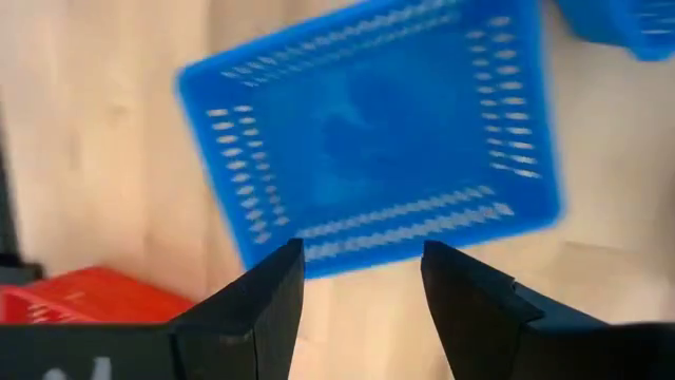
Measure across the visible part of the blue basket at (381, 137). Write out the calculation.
Actual span ≈ 15.4 cm
Edge pixels: (207, 169), (545, 95)
Span in pixels = √((545 - 207)² + (169 - 95)²) = 346 px
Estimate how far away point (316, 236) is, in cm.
20.6
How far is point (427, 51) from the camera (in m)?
0.184
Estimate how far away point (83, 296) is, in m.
0.208
